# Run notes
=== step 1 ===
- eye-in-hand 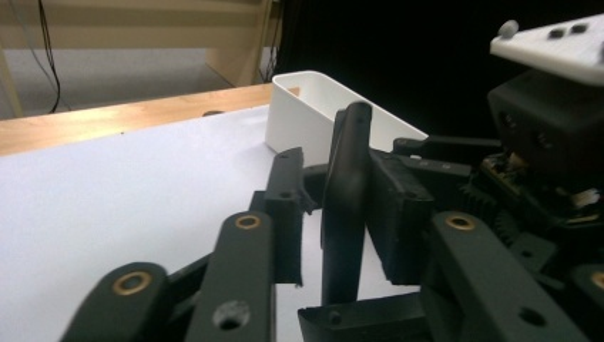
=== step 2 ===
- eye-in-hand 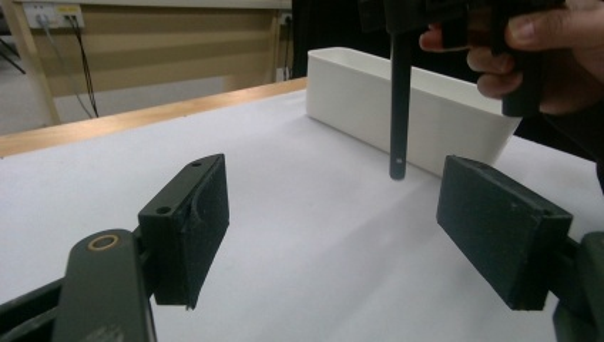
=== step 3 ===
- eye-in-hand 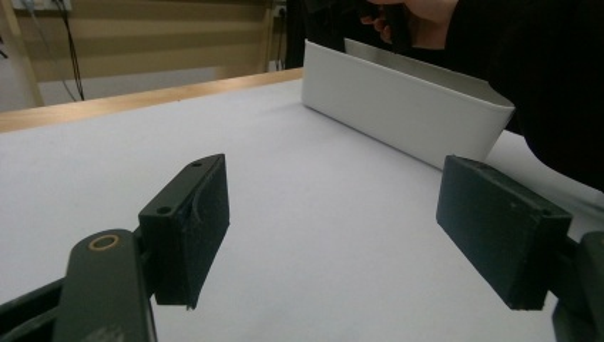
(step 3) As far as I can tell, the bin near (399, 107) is 37.3 cm from the camera.
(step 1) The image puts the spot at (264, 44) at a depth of 180.3 cm.
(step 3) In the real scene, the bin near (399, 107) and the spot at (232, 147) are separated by 20.3 cm, point to point.
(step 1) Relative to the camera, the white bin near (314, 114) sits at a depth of 34.6 cm.
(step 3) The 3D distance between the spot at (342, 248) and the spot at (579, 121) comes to 25.8 cm.
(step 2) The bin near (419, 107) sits 35.4 cm from the camera.
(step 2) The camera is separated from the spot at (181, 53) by 150.5 cm.
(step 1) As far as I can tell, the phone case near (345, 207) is 10.2 cm from the camera.
